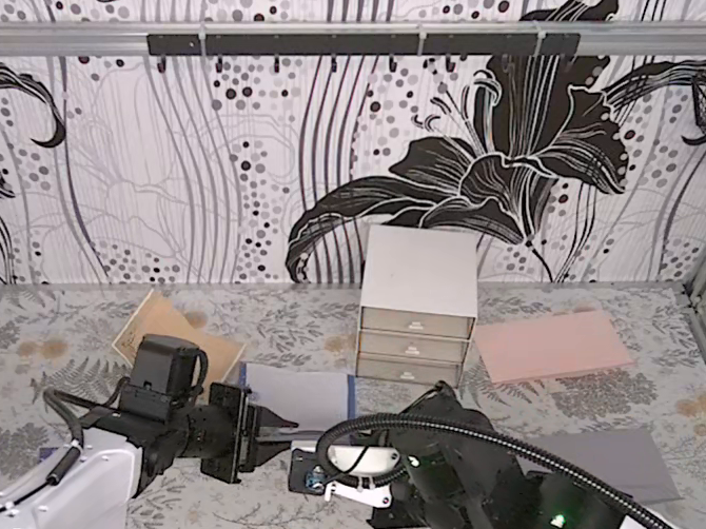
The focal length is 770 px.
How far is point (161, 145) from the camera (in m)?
1.073
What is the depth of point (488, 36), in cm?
93.0
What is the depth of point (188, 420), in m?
0.767
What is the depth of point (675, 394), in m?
1.104
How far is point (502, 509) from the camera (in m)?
0.548
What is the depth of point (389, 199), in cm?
115.5
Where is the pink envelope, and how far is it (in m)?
(554, 344), 1.161 m
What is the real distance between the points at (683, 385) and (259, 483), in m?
0.630
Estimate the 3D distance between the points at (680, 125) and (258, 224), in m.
0.609
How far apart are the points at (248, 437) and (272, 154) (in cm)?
47.4
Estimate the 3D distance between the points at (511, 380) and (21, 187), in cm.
76.6
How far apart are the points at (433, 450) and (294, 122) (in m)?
0.655
